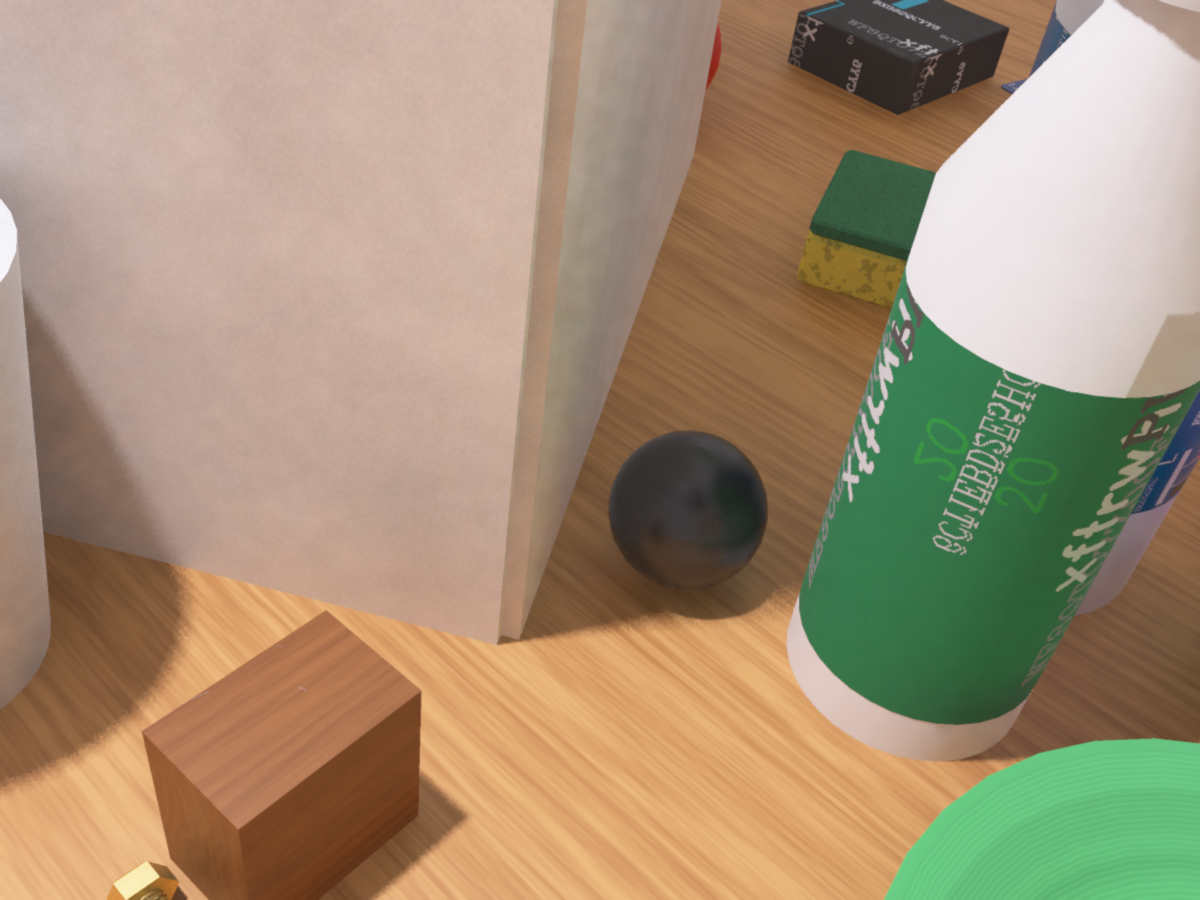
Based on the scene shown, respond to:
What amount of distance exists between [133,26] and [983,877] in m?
0.239

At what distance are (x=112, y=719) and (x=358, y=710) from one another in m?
0.080

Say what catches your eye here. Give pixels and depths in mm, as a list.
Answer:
- ball (688, 510): 302 mm
- block (288, 767): 223 mm

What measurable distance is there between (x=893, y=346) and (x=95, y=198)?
167 millimetres

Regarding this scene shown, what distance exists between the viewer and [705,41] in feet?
1.485

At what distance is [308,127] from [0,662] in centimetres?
14.0

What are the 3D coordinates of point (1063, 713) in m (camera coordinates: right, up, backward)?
(0.120, -0.068, -0.312)

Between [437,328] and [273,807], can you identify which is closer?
[273,807]

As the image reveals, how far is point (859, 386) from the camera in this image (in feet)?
1.349

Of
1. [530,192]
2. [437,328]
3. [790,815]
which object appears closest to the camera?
[530,192]

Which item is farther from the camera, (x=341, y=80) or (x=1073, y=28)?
(x=1073, y=28)

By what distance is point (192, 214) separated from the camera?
24.4cm

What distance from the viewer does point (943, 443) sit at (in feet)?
0.790

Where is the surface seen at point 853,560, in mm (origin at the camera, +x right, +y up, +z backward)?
(58, -25, -275)

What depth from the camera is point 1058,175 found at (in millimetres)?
209

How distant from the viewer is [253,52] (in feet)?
0.716

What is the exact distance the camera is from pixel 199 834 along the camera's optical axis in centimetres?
23.1

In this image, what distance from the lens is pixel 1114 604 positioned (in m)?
0.345
